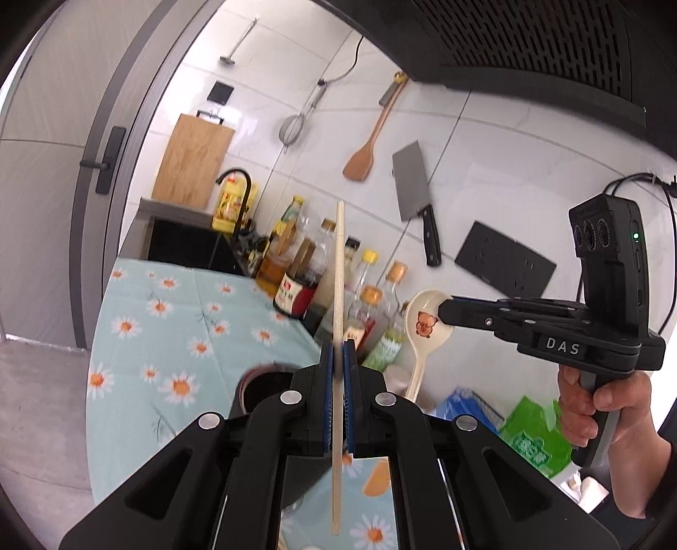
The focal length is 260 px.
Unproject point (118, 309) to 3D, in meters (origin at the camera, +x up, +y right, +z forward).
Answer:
(-0.049, -0.414, 0.356)

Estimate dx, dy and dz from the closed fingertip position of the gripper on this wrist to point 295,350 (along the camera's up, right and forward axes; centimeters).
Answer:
(-10.8, -9.5, 40.9)

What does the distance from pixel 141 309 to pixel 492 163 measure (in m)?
0.73

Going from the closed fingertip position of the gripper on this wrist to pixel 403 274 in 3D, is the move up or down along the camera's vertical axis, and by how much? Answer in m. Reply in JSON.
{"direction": "up", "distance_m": 0.051}

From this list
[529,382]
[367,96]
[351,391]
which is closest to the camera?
[351,391]

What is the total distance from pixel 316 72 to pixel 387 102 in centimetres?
60.7

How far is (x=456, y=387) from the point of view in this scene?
40.9 cm

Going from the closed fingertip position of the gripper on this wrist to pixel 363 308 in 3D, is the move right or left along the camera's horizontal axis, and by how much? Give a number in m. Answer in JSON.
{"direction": "right", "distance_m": 0.041}

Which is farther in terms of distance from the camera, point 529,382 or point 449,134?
point 449,134

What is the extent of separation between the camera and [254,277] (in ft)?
2.52

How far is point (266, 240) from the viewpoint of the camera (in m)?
0.86

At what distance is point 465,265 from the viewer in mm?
429

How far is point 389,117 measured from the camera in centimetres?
60.8

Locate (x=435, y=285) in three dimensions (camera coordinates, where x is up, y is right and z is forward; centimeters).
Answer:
(-0.5, 18.0, 47.5)

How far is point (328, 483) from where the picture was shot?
27.7 centimetres

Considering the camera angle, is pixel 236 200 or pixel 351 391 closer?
pixel 351 391

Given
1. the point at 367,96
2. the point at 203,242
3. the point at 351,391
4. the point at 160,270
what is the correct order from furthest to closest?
the point at 203,242
the point at 367,96
the point at 160,270
the point at 351,391

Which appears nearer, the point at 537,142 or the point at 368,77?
the point at 537,142

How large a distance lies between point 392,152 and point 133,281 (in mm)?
684

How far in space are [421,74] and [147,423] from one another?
0.87 meters

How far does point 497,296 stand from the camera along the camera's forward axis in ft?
1.26

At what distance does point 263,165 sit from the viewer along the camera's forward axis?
1.05 m

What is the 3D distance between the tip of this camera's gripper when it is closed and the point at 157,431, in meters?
0.29

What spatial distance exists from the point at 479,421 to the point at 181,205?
3.787 feet

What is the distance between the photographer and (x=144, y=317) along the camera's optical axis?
0.39 metres

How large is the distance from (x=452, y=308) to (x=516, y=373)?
0.29m

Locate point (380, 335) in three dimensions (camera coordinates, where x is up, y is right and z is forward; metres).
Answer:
(-0.100, 0.076, 0.492)
